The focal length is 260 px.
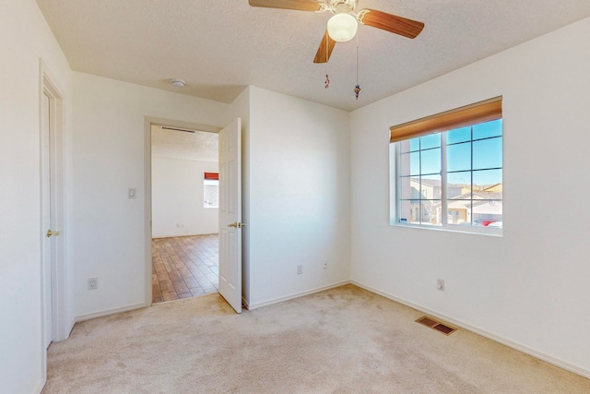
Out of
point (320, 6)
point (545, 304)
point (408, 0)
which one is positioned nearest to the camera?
point (320, 6)

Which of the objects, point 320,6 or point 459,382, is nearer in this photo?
point 320,6

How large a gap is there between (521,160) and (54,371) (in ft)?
12.4

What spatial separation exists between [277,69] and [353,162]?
168 centimetres

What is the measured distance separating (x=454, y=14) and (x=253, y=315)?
9.80 feet

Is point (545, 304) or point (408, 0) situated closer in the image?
point (408, 0)

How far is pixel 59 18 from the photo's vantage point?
5.78ft

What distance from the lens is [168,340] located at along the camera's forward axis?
7.11 ft

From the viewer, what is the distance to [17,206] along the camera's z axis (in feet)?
4.50

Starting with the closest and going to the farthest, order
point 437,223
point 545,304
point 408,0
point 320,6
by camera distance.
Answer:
point 320,6 < point 408,0 < point 545,304 < point 437,223

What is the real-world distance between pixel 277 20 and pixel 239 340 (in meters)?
2.48

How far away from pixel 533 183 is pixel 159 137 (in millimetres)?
5801

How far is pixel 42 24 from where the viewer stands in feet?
5.67

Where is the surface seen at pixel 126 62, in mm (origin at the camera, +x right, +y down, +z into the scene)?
(-1515, -1212, 2318)

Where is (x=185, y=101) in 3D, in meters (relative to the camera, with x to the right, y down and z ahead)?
(-1.31, -1.14, 3.08)

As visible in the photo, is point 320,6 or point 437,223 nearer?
point 320,6

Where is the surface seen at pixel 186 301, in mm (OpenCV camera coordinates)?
(-1261, 1213, 2996)

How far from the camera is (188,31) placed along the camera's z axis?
1889 mm

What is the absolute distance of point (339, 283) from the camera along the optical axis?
3502mm

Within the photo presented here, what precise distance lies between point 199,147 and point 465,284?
5.87 m

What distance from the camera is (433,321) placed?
250 centimetres

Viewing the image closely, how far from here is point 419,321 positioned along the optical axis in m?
2.50

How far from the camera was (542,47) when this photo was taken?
1.93 m
